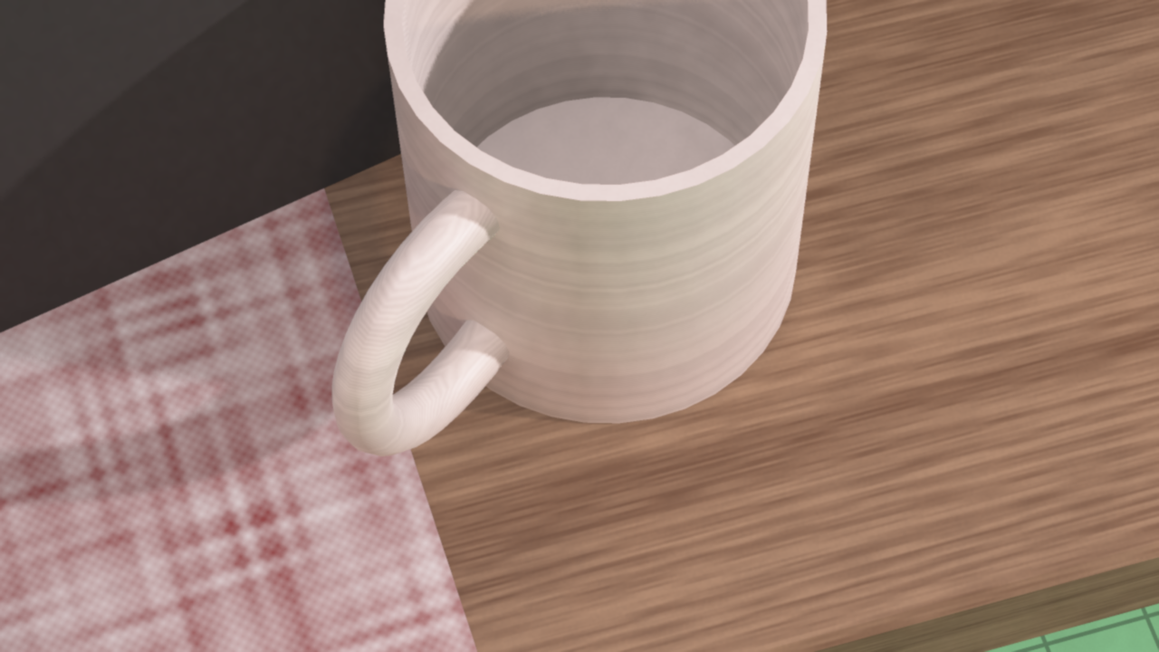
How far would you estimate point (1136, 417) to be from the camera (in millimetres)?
458

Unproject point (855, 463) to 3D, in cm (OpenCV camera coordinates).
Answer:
(5.0, 2.5, 45.4)

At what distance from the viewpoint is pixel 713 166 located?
1.287ft

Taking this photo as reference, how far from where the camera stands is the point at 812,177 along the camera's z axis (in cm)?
48.4

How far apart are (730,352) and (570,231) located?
62 mm

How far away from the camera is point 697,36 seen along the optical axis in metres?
0.462

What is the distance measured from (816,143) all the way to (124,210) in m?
0.135

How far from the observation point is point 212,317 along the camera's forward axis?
47.0cm

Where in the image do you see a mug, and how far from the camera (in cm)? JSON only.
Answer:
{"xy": [583, 255], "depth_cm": 40.5}

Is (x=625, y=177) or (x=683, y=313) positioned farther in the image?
(x=625, y=177)

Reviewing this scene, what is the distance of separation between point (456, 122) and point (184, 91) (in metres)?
0.056

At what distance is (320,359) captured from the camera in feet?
1.525

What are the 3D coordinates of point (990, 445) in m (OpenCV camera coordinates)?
(0.075, 0.022, 0.456)

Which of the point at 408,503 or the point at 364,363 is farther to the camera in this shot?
the point at 408,503

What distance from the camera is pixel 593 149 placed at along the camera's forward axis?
1.581 ft

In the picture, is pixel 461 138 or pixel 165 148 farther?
pixel 165 148

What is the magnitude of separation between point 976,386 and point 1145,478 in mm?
35

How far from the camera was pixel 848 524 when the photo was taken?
0.448m
